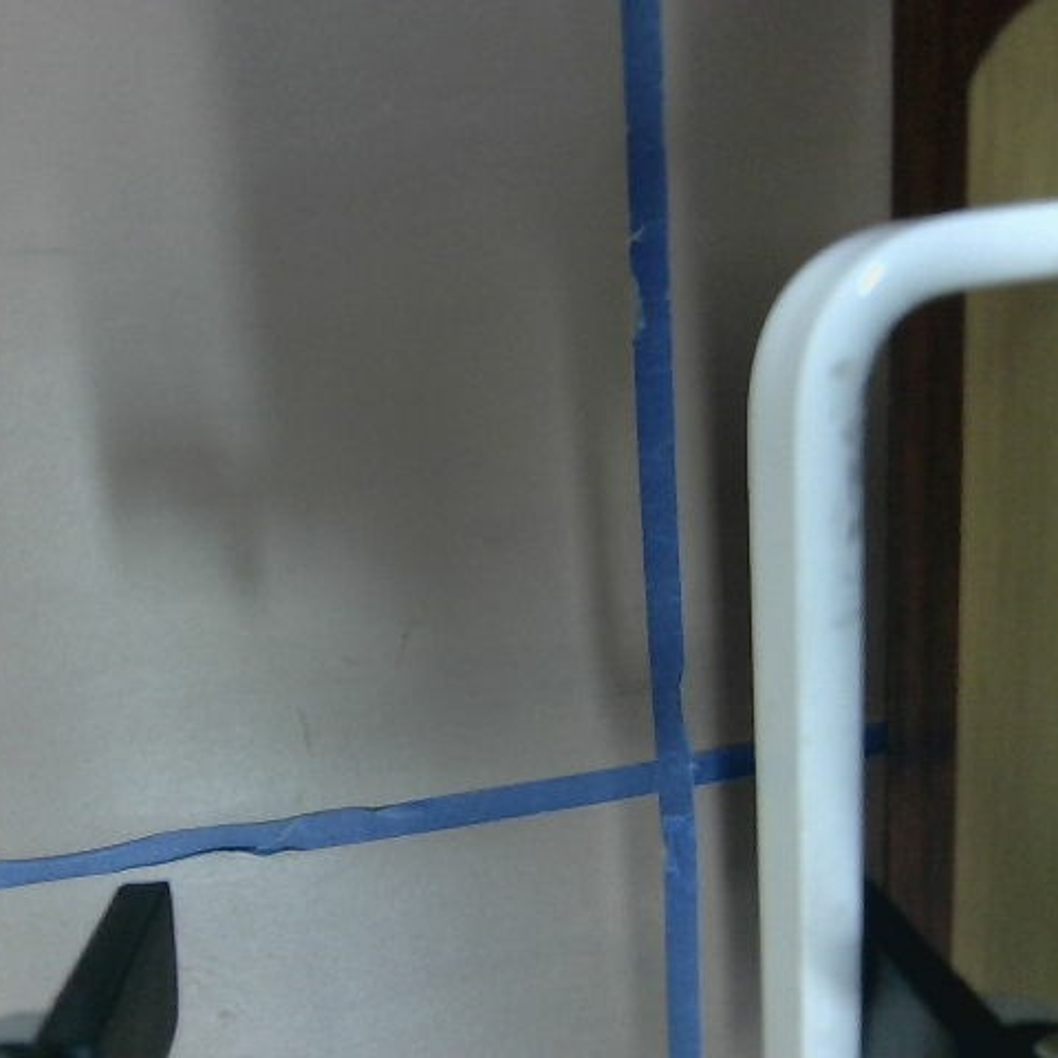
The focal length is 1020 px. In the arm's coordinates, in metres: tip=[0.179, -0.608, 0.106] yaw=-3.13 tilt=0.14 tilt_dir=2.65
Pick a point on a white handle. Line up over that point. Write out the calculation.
White handle: pixel (832, 318)
Spot straight below the gripper: (397, 676)
Gap right in the picture ~ 0.062 m
Gap up in the picture ~ 0.088 m
Picture right, in the arm's axes = (cos(yaw), sin(yaw)) = (cos(-3.13), sin(-3.13)) = (-1.000, -0.012)
Picture up, in the arm's axes = (-sin(yaw), cos(yaw)) = (0.012, -1.000)
Move = gap right * picture right + gap up * picture up = 0.062 * (-1.000, -0.012) + 0.088 * (0.012, -1.000) = (-0.061, -0.089) m
New position = tip + move = (0.179, -0.608) + (-0.061, -0.089) = (0.118, -0.697) m
Distance to move = sqrt((-0.061)**2 + (-0.089)**2) = 0.108 m
Lined up to begin with (within 0.02 m)? 0.108 >= 0.02, so no
